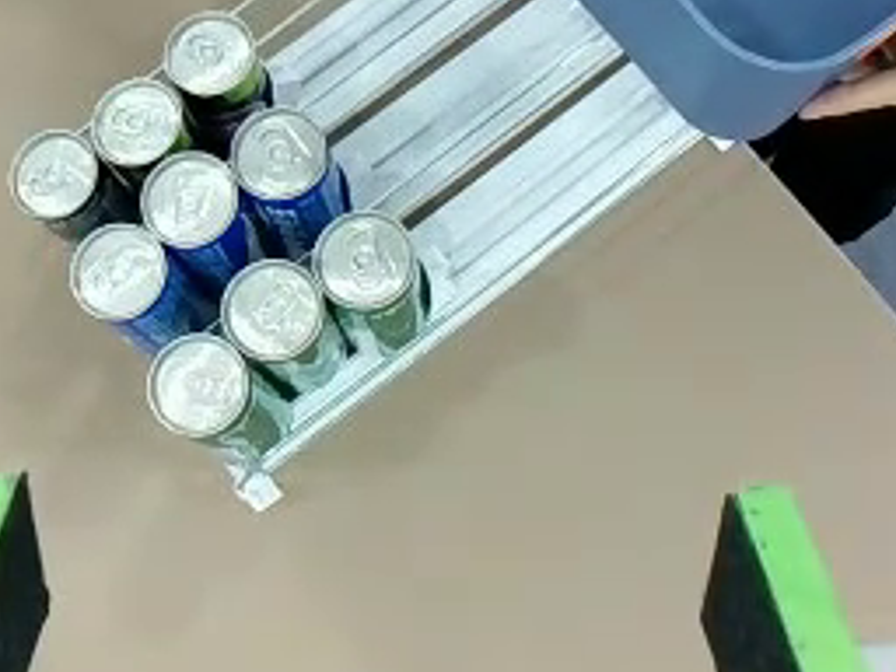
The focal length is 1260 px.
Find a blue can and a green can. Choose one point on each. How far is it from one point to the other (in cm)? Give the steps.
Blue can: pixel (281, 162), depth ≈ 65.2 cm
Green can: pixel (369, 267), depth ≈ 62.9 cm
Difference in the image plane ≈ 6.9 cm
Depth difference = 65.2 − 62.9 = 2.3 cm
Straight-line distance = √(difference in the image plane² + depth difference²) = √(6.9² + 2.3²) = 7.3 cm
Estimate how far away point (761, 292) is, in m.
0.741
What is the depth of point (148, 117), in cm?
68.6
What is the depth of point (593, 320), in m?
0.747
